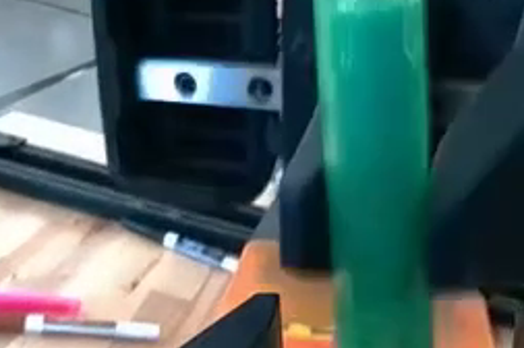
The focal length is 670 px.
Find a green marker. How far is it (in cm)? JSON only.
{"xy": [371, 36], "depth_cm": 6.1}
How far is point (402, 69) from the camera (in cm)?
6.3
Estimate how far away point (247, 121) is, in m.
0.170
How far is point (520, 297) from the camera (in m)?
0.637
